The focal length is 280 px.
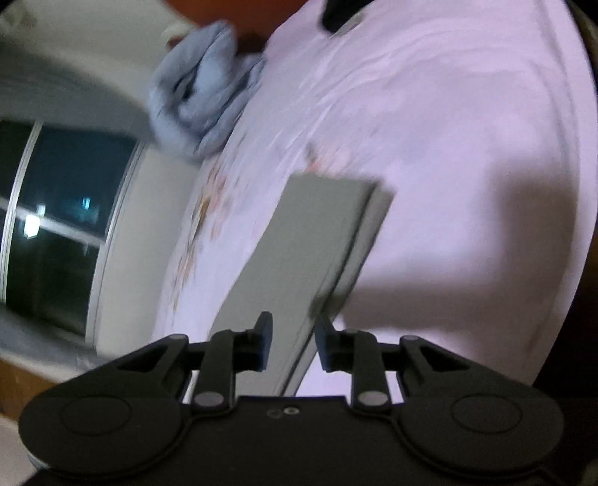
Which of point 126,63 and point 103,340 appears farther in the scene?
point 103,340

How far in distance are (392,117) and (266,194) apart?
214 millimetres

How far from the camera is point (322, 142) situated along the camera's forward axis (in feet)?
0.933

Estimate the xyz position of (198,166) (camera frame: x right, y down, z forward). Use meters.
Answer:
(-0.658, -0.610, 1.745)

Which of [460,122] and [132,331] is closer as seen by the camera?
[460,122]

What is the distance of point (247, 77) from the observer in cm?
80.6

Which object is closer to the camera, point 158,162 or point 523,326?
point 523,326

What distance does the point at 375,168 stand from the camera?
0.206 m

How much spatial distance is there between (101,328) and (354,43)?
85.57 inches

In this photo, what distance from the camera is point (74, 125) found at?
3.923 feet

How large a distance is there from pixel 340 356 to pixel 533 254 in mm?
101

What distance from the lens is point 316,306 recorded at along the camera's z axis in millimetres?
200

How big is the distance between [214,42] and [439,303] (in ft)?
3.120

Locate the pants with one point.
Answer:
(299,258)

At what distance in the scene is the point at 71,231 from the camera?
4.802 feet

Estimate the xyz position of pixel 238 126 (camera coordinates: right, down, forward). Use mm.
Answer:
(-170, -387, 759)

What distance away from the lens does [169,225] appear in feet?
5.662

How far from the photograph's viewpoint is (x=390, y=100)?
20.6 centimetres
